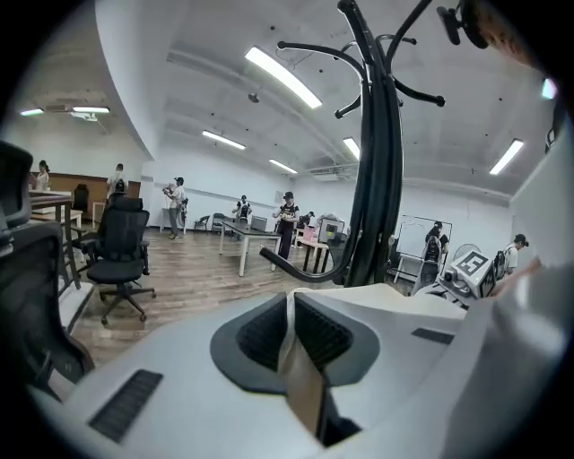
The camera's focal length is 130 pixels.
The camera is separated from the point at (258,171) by 17 feet.
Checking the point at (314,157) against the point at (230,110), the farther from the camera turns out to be the point at (314,157).
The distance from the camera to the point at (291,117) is 8 feet.
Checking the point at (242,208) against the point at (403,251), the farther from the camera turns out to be the point at (242,208).
